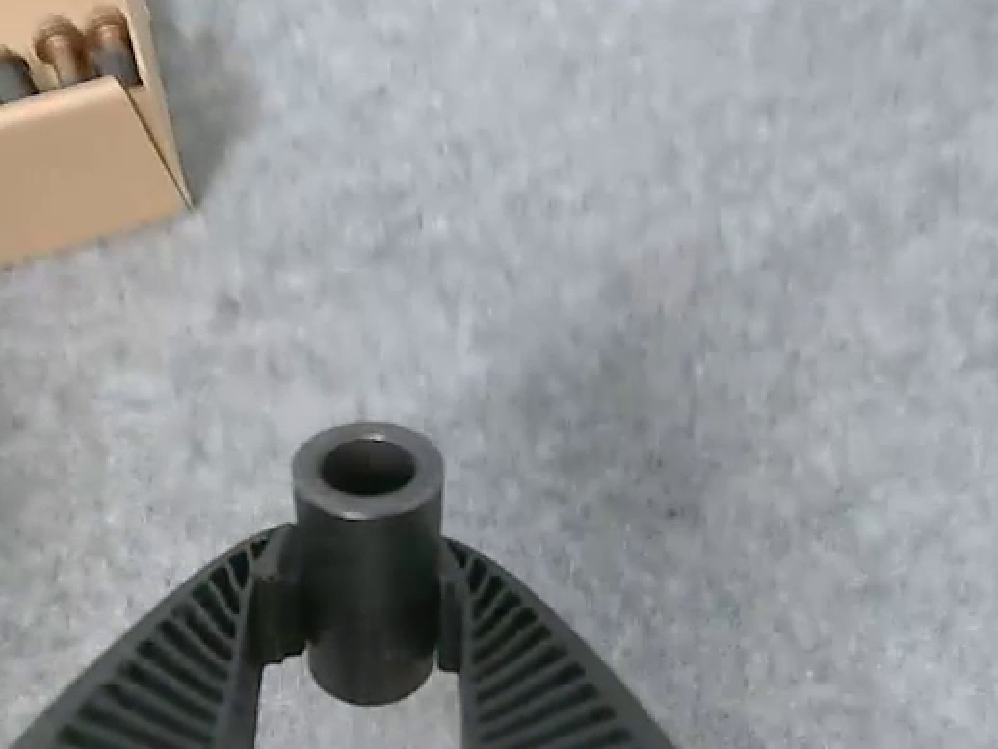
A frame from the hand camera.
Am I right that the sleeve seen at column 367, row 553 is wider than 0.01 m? yep
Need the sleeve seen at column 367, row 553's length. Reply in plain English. Around 0.042 m, longest side.
